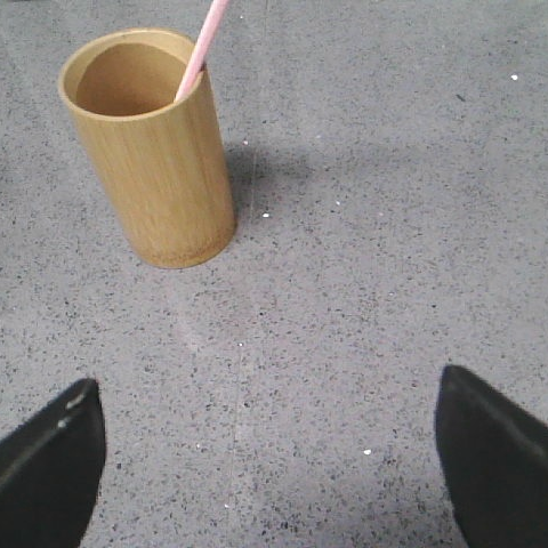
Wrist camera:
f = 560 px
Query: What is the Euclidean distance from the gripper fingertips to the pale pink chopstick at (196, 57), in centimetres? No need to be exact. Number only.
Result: 22
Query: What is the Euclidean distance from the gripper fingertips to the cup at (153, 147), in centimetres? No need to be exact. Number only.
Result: 21
